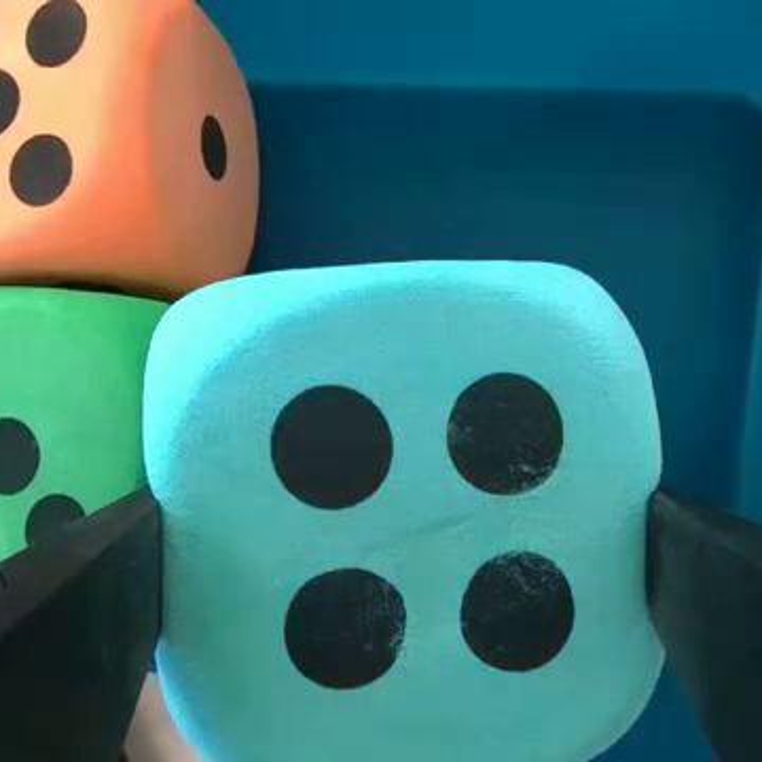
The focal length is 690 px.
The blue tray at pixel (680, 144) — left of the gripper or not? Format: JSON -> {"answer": false}
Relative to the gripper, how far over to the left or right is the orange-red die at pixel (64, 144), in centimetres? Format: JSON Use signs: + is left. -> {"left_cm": 7.4}
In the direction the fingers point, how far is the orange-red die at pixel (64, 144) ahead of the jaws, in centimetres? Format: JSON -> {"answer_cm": 6.7}
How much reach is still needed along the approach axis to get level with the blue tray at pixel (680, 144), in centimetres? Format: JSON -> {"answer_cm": 11.8}
